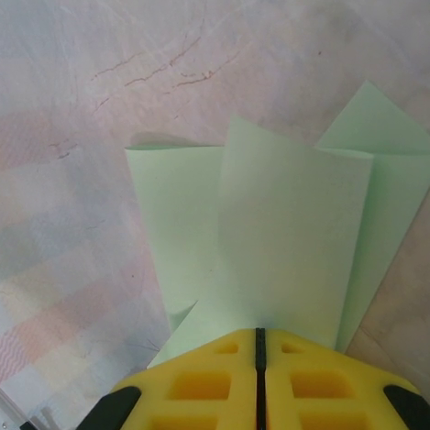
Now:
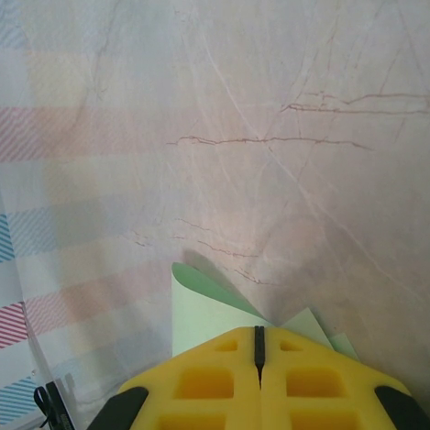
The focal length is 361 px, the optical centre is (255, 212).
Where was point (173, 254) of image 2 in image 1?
[103, 133]
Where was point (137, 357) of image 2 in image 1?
[101, 311]
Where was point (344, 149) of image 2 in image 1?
out of view
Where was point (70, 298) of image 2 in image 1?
[12, 301]
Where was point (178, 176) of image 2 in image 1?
[79, 13]
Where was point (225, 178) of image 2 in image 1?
out of view
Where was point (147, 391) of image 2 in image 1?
on the gripper
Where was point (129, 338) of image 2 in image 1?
[87, 295]
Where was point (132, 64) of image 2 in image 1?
out of view
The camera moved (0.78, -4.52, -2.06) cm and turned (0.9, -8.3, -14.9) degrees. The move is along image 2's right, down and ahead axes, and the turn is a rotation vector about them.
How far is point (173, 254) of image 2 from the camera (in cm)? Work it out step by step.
Same point in image 1: (103, 133)
Lens distortion: small
Corrected for the turn = (103, 133) rotated by (-0.9, 8.3, 14.9) degrees = (184, 114)
Disparity in y = 114 - 254 = -140 px
Pixels from centre = 114 - 212 = -98 px
Depth = (focal length * move down - pixels from centre * move ahead) / disparity = (361 * (-4.52) - (-98) * (-2.06)) / (-140) = (-1631.72 - 201.88) / (-140) = -1833.6 / (-140) = 13.1 cm
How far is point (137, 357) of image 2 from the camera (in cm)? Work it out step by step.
Same point in image 1: (101, 311)
Lens distortion: small
Corrected for the turn = (101, 311) rotated by (-0.9, 8.3, 14.9) degrees = (139, 277)
Disparity in y = 277 - 357 = -80 px
Pixels from centre = 277 - 212 = 65 px
Depth = (focal length * move down - pixels from centre * move ahead) / disparity = (361 * (-4.52) - 65 * (-2.06)) / (-80) = (-1631.72 - (-133.9)) / (-80) = -1497.82 / (-80) = 18.7 cm
